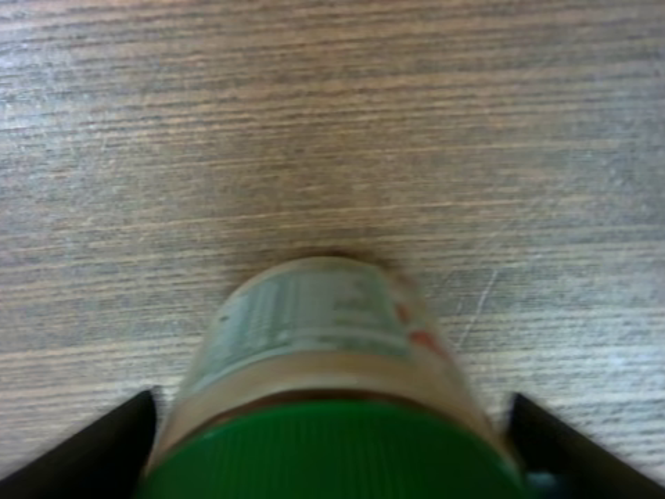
real distance the surface at (x=330, y=359) to the surface at (x=571, y=126) - 8.6 centimetres
the surface at (x=577, y=287) observed depth - 12.6 centimetres
the surface at (x=369, y=28) depth (from camera) - 10.2 centimetres
distance from the surface at (x=220, y=103) to the surface at (x=572, y=293) - 10.7 centimetres
